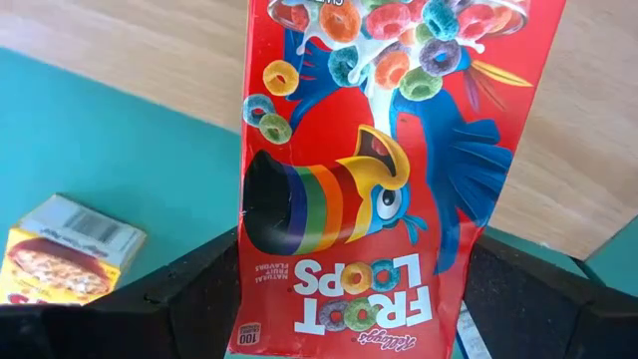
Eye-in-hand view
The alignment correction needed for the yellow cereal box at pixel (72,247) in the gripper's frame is 178 mm to the left and 59 mm down.
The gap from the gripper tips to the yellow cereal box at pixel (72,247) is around 208 mm.
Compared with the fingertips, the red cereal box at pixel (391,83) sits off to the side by 7 mm to the right.
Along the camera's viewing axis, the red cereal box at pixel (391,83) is 79 mm out.
